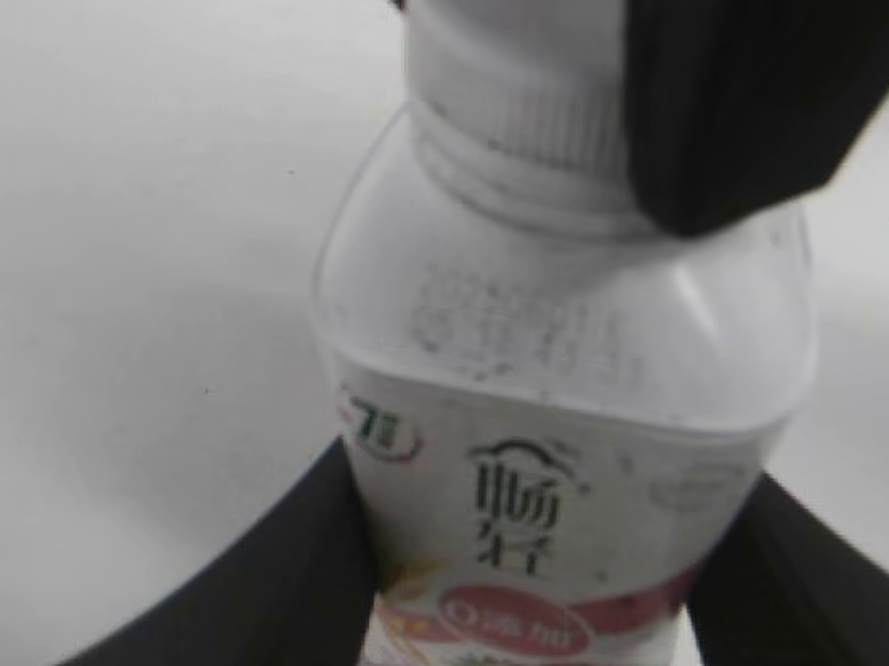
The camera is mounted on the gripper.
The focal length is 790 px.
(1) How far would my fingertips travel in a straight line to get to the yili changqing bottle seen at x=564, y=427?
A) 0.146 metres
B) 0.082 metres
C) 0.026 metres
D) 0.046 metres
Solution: D
